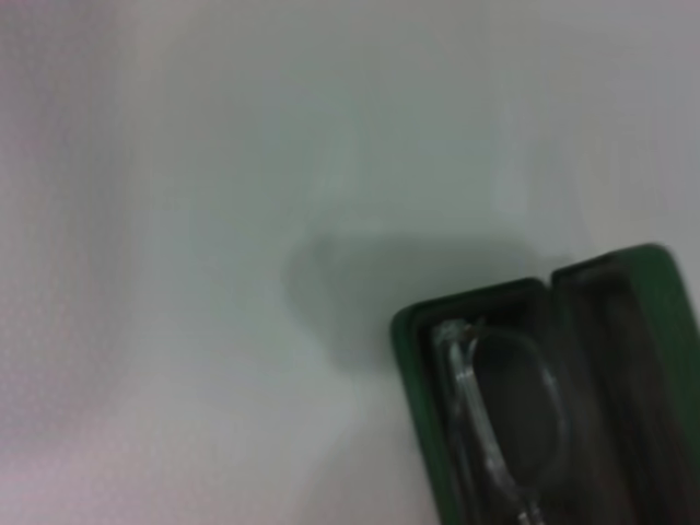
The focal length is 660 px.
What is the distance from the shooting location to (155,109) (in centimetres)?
23.1

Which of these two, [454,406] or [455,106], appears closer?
[454,406]

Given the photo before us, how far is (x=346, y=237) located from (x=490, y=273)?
0.063m

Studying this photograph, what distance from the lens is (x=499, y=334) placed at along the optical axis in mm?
239

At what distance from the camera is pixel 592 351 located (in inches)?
9.13

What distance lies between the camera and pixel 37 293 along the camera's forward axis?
20.6 cm

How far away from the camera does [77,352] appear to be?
0.677 feet

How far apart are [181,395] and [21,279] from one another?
2.38 inches

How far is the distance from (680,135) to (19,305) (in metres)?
0.299

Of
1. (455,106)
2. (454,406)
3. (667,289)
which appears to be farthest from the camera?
(455,106)

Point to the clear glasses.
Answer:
[498, 420]

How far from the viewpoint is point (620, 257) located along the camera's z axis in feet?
0.656

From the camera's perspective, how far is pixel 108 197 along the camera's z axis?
0.220m

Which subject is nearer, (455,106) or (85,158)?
(85,158)

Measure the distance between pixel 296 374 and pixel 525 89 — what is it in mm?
164

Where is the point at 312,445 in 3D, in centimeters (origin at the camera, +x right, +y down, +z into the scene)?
(-1.5, 6.2, 22.7)

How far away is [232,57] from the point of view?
0.808 feet

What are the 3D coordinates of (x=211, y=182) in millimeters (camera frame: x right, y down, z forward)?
(-51, -29, 233)
